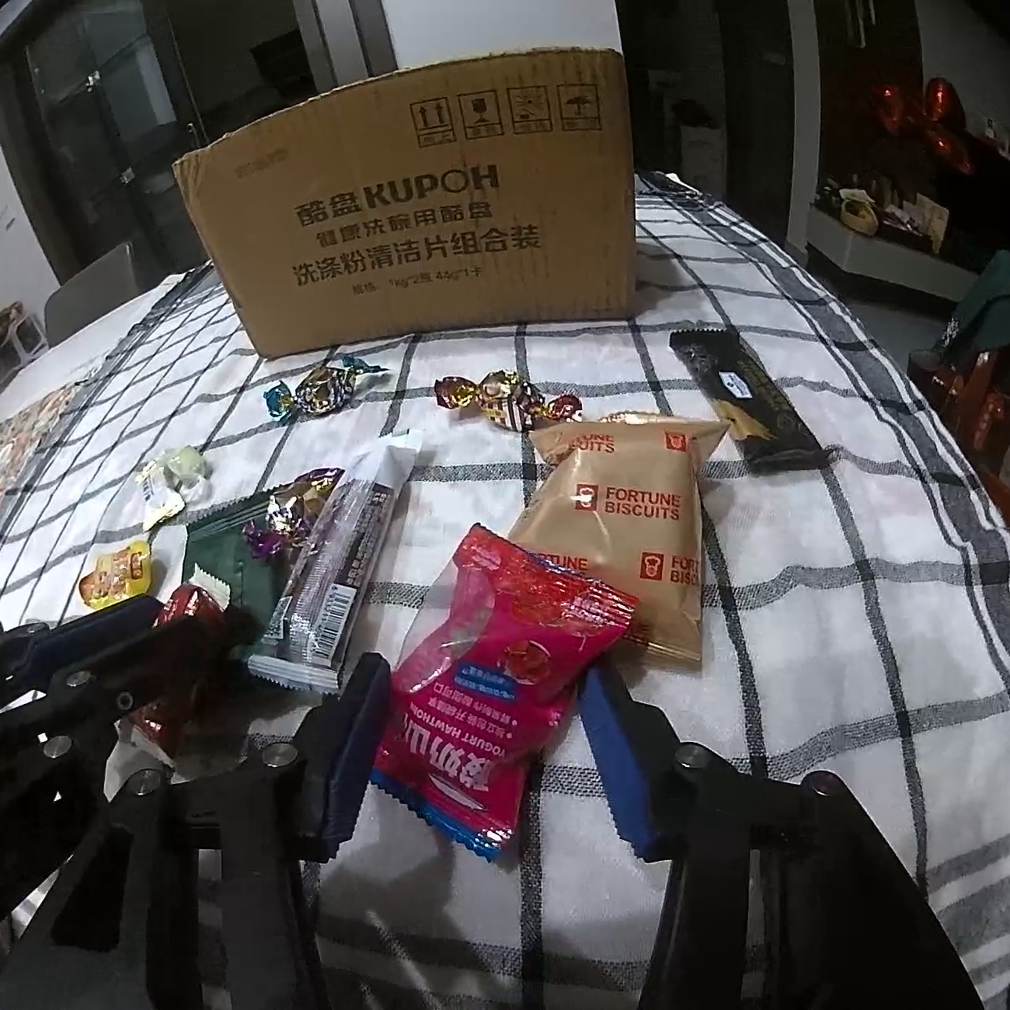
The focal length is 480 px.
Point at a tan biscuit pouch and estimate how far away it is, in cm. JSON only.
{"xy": [617, 513], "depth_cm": 12.2}
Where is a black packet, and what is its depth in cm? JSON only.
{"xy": [772, 436], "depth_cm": 15.7}
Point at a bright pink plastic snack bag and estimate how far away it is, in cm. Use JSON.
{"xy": [483, 688], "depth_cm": 10.7}
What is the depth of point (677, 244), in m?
0.302
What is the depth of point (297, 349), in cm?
26.7
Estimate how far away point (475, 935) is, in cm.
8.9
